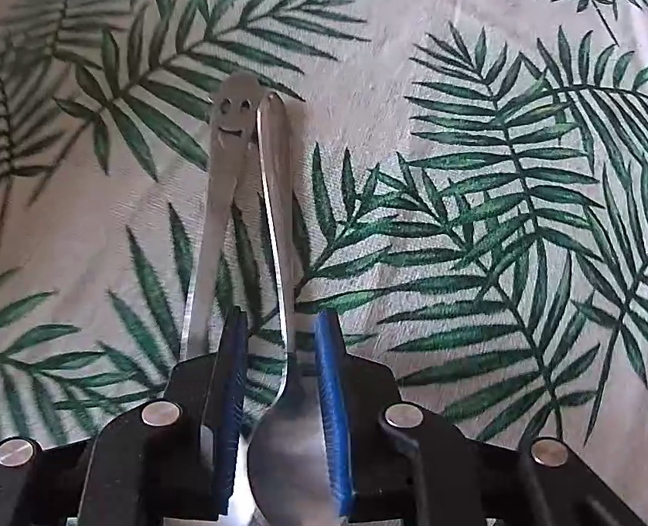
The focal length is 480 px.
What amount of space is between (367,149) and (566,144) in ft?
0.270

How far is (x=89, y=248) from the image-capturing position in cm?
14.1

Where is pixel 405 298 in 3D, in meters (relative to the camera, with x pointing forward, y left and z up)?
(0.144, -0.025, -0.011)

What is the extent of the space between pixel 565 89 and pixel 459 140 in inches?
2.53

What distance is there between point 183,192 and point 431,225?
0.081 m

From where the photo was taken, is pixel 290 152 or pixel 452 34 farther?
pixel 452 34

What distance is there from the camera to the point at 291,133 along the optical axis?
0.520 feet

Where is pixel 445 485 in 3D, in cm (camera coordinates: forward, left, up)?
(6.7, -1.9, -3.5)

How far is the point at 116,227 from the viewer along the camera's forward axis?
0.471 feet

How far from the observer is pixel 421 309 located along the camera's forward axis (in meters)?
0.144

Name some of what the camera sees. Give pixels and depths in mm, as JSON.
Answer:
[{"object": "smiley handle", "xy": [224, 181], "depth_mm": 151}]

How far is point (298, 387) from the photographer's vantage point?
133 mm

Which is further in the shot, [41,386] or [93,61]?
[93,61]

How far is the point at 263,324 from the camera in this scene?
13.8 cm

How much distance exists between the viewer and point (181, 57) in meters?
0.167

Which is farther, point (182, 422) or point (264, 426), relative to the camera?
point (264, 426)

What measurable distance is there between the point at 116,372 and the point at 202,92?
4.04 inches

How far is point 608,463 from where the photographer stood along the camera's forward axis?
0.131 metres
